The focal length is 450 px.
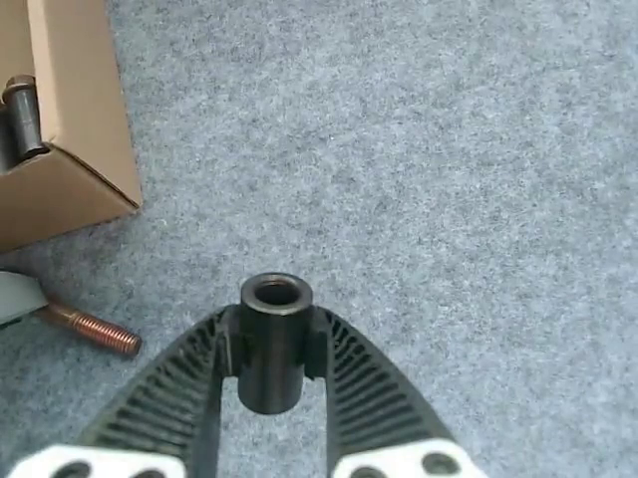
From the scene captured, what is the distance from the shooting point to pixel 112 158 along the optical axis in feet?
0.617

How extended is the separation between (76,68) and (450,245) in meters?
0.169

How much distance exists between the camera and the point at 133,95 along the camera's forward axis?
230 millimetres

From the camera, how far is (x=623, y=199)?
0.645 feet

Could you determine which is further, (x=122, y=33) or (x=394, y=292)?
(x=122, y=33)

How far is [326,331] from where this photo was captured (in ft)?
0.376

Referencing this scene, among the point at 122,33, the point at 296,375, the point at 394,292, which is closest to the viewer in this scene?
the point at 296,375

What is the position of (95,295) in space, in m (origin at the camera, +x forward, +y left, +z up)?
(0.201, 0.102, -0.025)

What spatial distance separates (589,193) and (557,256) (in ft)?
0.109

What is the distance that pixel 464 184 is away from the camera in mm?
204

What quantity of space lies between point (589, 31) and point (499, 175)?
0.092 meters

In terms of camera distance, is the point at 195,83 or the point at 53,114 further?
the point at 195,83

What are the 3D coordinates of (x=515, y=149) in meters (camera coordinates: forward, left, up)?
(0.207, -0.087, 0.041)

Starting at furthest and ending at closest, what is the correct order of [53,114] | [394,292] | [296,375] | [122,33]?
1. [122,33]
2. [394,292]
3. [53,114]
4. [296,375]

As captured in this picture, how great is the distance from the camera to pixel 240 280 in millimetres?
198

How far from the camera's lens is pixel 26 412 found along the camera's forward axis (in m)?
0.190

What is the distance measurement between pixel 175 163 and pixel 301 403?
12.5 centimetres

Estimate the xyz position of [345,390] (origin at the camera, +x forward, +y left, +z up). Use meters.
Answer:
(0.095, -0.004, -0.032)

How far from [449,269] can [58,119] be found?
0.517ft

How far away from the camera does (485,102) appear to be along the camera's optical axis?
8.45 inches

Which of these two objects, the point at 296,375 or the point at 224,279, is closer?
the point at 296,375

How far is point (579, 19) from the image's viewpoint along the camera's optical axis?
8.82 inches

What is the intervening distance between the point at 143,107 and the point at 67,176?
80mm
